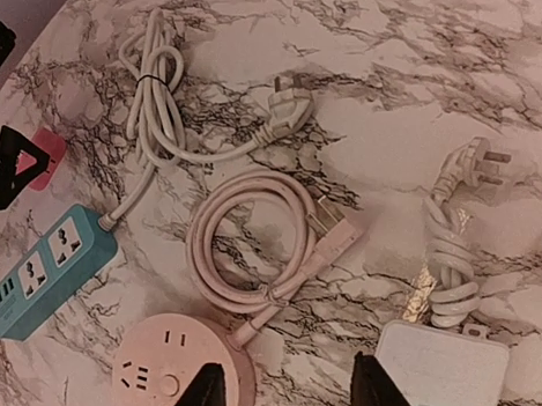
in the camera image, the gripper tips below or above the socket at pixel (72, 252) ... below
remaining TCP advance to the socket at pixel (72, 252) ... 0.177 meters
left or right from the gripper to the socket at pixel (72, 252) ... left
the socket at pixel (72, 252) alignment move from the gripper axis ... left: 0.173 meters, down: 0.097 meters
